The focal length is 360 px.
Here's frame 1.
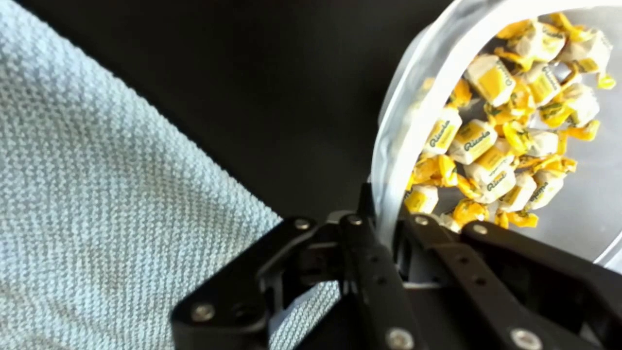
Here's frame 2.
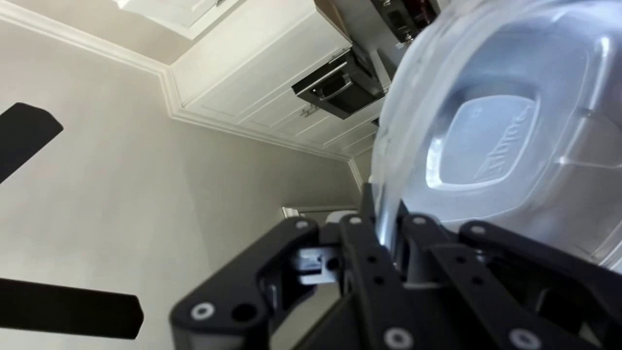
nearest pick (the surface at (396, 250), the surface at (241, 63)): The surface at (396, 250).
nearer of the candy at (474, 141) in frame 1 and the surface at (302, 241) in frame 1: The surface at (302, 241) in frame 1.
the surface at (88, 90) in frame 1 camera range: 14.6cm.
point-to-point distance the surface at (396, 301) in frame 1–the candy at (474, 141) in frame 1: 12.4cm.
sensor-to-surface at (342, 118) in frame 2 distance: 322.7cm.
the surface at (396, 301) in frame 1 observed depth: 7.9cm.
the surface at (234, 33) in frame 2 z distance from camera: 234.6cm.
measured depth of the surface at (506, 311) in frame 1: 7.6cm.
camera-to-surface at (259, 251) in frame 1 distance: 10.9cm.
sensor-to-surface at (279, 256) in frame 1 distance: 10.7cm.
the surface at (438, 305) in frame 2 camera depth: 9.0cm.
